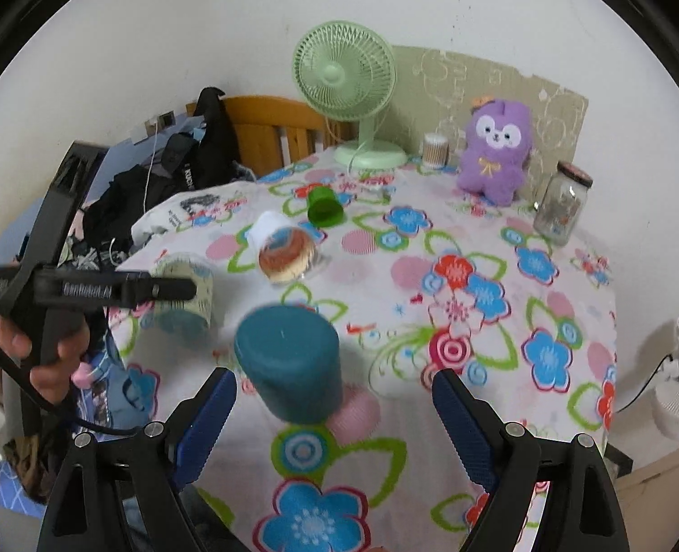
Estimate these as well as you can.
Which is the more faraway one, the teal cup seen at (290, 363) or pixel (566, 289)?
Pixel (566, 289) is deeper.
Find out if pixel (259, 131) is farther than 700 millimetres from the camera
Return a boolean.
True
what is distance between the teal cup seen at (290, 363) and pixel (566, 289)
Close to 414 millimetres.
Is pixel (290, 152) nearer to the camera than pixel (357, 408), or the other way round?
Should be pixel (357, 408).
